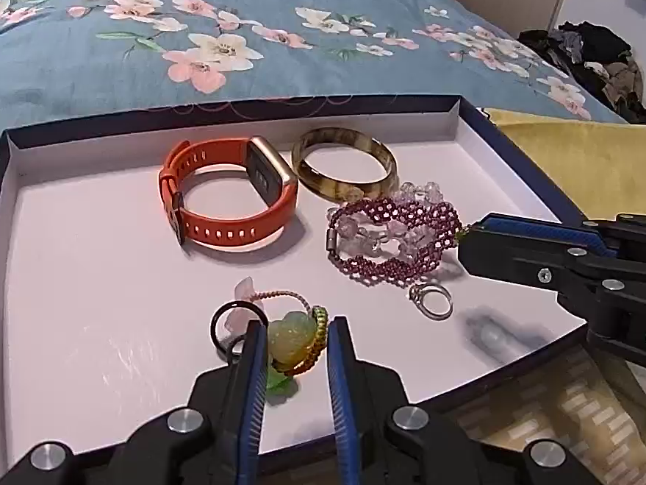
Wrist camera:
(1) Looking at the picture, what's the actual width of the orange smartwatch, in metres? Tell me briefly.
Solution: Roughly 0.063 metres.
